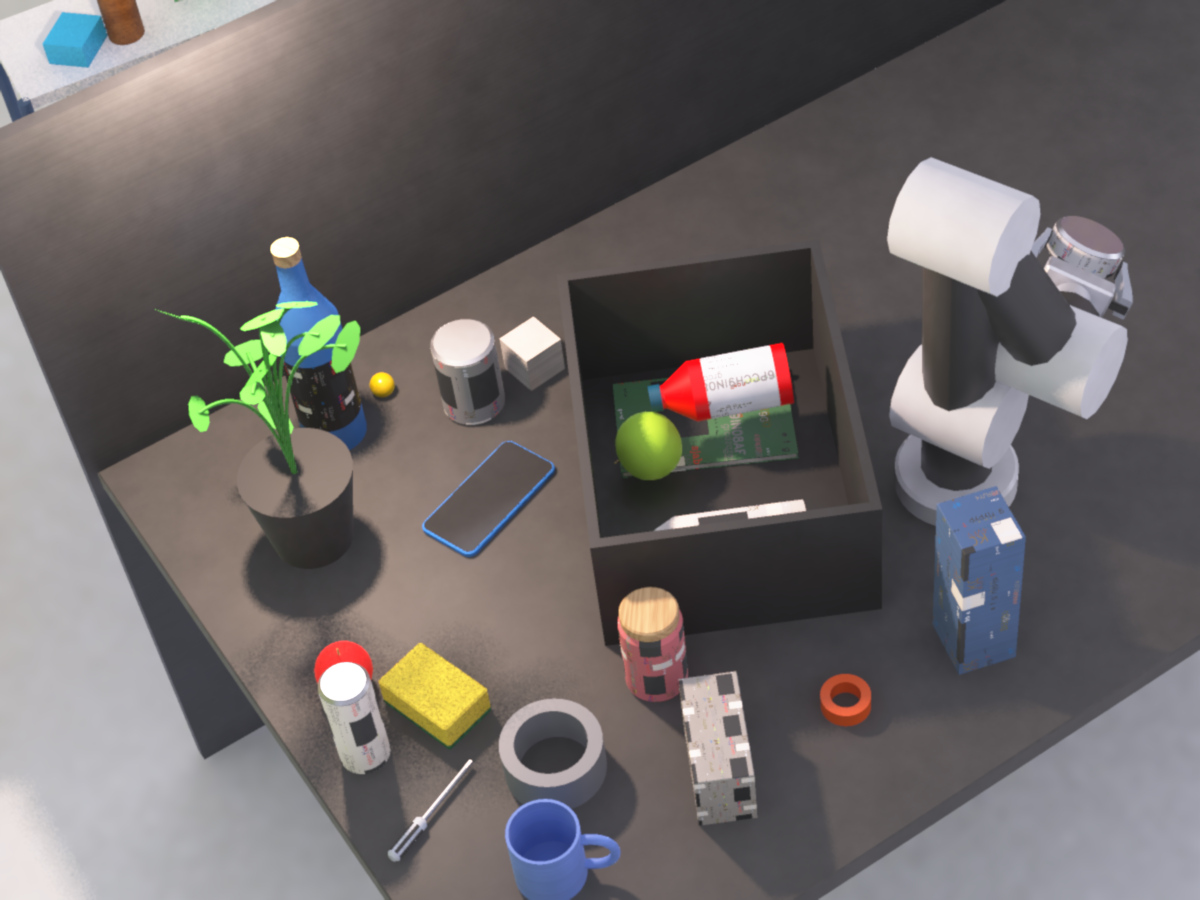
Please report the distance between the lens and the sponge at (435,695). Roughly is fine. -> 2.3 m
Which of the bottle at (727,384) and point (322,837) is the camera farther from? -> point (322,837)
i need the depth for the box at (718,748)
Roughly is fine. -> 2.2 m
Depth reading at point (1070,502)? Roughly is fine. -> 2.5 m
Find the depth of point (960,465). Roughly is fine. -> 2.4 m
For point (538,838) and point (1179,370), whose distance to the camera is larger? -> point (1179,370)
